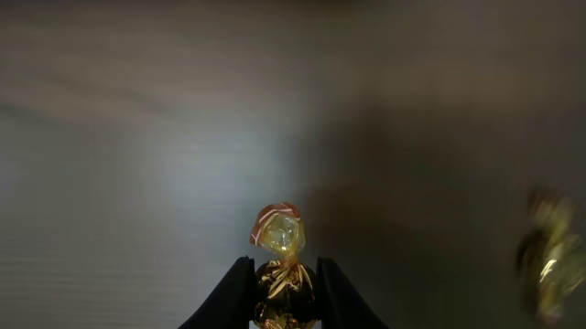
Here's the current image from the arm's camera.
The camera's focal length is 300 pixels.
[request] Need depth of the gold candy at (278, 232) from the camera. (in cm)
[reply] Close to 9.2 cm.
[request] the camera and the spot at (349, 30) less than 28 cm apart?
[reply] yes
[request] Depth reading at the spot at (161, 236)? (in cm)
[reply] About 16.0 cm.
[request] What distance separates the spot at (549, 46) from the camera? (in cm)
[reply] About 15.0 cm.
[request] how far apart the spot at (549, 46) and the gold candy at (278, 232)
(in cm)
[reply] I get 16.7 cm.
